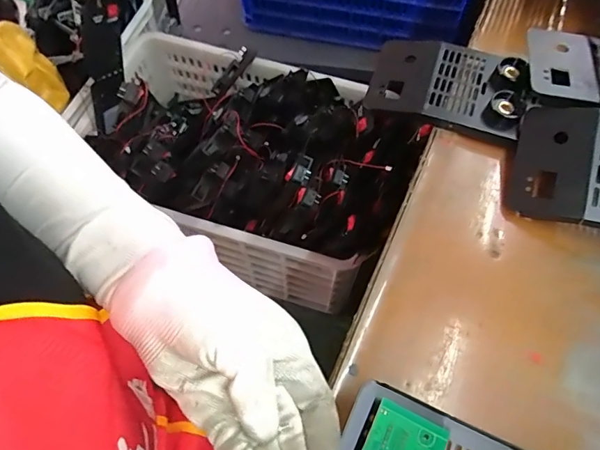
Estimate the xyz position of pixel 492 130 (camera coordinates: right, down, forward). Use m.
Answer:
(0.167, -0.082, 0.377)

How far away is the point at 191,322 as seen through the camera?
22.2 cm

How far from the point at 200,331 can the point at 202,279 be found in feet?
0.09

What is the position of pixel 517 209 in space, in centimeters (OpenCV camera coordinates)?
(17.8, -1.3, 35.5)

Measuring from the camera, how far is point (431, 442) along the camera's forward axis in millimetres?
247

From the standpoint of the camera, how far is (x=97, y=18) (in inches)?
33.45

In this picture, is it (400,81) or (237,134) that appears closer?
(400,81)

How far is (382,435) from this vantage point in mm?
246

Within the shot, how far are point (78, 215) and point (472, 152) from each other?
315mm

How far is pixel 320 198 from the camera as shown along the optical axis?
0.70 m

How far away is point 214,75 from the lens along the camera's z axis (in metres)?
1.11

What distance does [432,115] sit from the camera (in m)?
0.39

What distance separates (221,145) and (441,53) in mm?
484

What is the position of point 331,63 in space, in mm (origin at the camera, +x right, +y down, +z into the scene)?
(91, -467, 1272)

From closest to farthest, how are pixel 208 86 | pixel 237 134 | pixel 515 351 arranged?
pixel 515 351 < pixel 237 134 < pixel 208 86

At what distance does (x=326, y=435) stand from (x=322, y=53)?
1.21 m

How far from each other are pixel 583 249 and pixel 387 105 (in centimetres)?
20.1

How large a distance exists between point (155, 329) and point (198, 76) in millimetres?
1015

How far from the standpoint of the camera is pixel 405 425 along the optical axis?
9.78 inches

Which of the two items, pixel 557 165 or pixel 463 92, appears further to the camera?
pixel 463 92

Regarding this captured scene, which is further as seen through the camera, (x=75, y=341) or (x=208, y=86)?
(x=208, y=86)

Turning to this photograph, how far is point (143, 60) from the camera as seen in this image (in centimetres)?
112.1

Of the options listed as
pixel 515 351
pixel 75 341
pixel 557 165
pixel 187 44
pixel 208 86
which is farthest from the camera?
pixel 208 86
